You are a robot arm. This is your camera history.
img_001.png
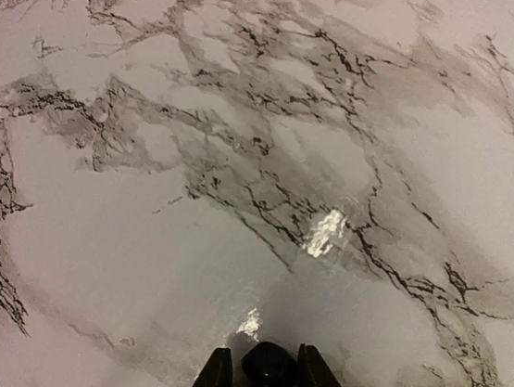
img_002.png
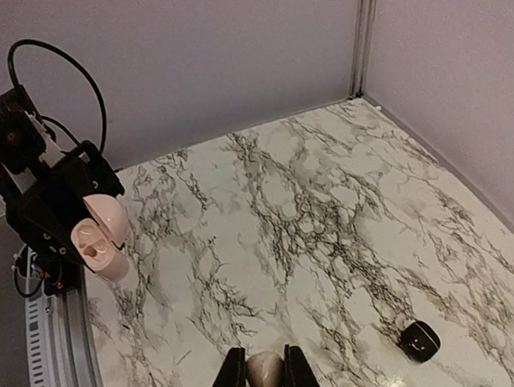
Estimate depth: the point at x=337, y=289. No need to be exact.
42 cm
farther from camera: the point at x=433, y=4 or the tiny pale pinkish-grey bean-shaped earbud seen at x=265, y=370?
the point at x=433, y=4
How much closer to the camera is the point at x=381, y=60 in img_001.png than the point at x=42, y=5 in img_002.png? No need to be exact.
28 cm
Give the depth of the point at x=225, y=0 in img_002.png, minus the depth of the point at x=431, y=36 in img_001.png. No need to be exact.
43 cm
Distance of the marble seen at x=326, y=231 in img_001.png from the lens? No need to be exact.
11 cm
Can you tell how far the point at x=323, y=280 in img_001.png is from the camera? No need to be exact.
10 cm
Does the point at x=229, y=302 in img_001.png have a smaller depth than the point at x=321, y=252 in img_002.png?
yes
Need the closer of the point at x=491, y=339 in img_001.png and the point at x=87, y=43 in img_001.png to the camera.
the point at x=491, y=339 in img_001.png
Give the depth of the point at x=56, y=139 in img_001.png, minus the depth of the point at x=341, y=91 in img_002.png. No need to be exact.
-71 cm
